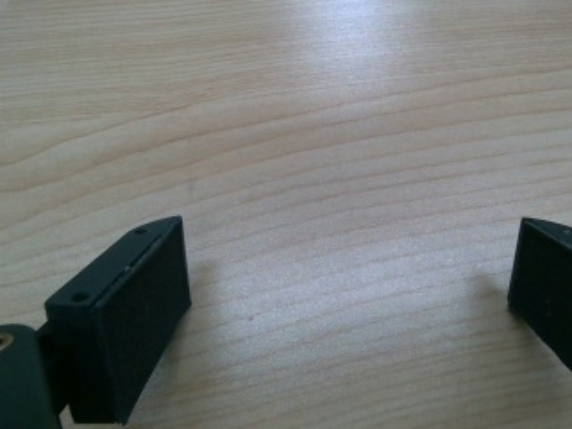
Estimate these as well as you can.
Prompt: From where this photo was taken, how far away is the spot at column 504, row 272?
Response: roughly 4.0 inches

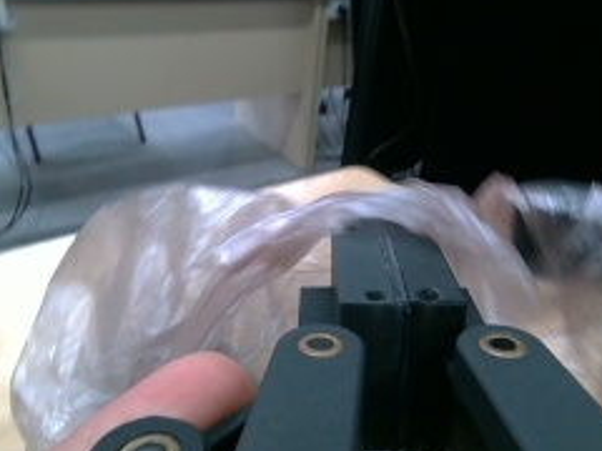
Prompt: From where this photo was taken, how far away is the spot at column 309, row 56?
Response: roughly 76.1 inches

